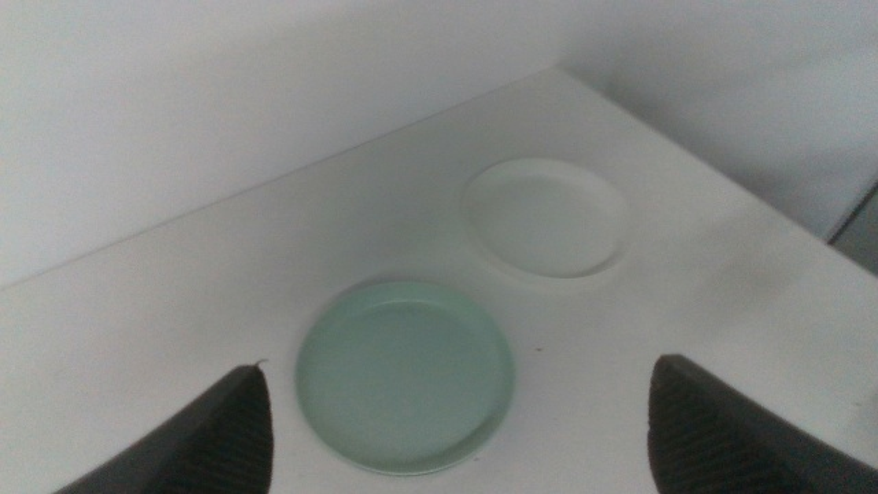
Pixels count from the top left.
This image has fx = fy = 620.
The approach depth from the fingertips to the mint green bowl @ 406,373 is about 366mm.
Compared with the fingertips, the mint green bowl @ 406,373 sits off to the side by 32mm left.
